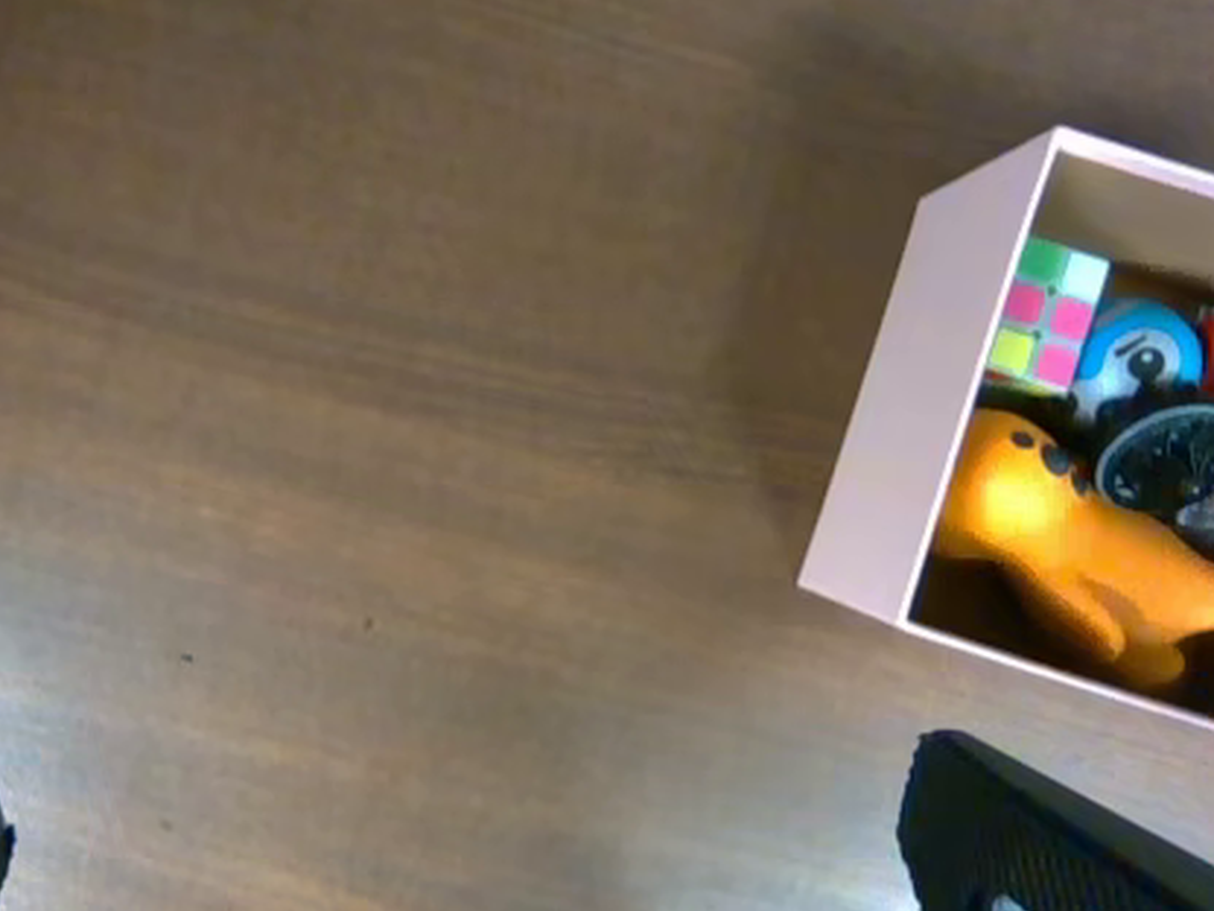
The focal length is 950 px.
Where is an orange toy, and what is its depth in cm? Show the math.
Pixel: (1113, 582)
Endpoints: (1064, 634), (1136, 514)
Apparent size = √((1136 − 1064)² + (634 − 514)²) = 140 px
Actual size ≈ 5.5 cm
Depth = focal length × actual size ÷ apparent size = 950 × 5.5 ÷ 140 = 37.3 cm
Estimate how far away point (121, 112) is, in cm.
43.6
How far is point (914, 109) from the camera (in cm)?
43.5
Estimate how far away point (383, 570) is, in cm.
43.5
